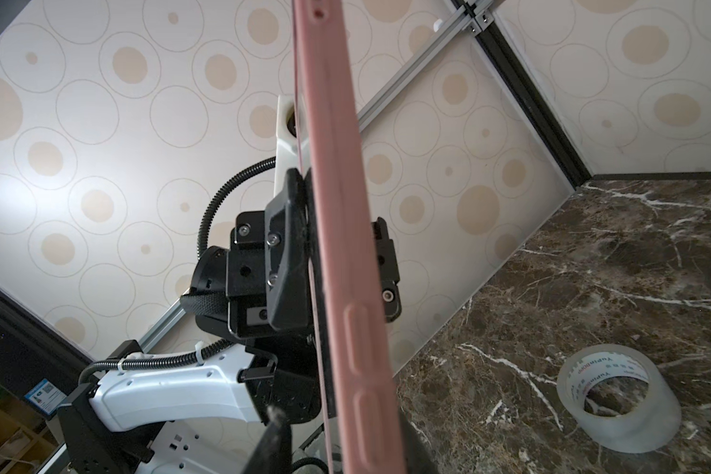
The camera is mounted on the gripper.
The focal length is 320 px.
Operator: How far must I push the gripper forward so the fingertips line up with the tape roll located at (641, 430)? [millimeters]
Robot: Approximately 149 mm.
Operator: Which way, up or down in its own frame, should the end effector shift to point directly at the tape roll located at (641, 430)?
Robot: Down.
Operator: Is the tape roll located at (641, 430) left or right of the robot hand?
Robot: Right.
